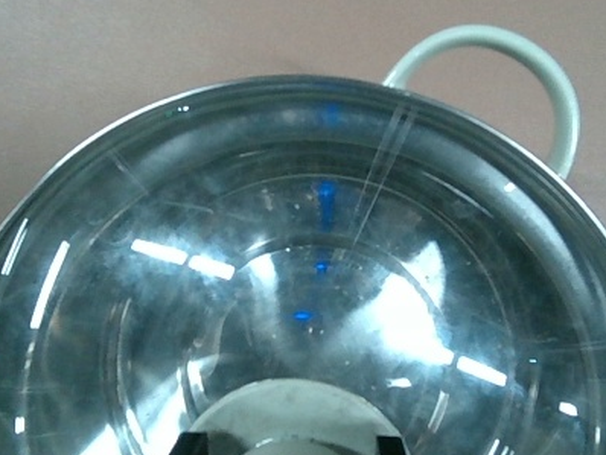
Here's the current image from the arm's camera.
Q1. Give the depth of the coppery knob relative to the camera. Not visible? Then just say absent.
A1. absent

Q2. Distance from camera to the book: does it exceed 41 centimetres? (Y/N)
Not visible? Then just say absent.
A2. absent

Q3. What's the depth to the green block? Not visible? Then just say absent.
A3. absent

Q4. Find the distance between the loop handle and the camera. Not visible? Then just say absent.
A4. The picture puts the loop handle at a depth of 31.7 centimetres.

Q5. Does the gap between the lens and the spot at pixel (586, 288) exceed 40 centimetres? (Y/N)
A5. N

